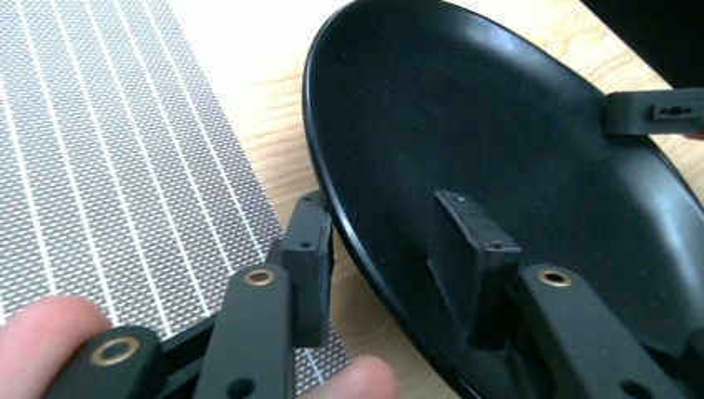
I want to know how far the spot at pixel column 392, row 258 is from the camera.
10.5 centimeters
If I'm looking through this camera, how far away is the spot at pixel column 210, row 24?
19.5 centimeters
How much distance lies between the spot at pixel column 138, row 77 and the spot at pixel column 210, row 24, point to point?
5.6 centimeters
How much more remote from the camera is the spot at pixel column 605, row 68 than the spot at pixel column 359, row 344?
21.7 centimeters
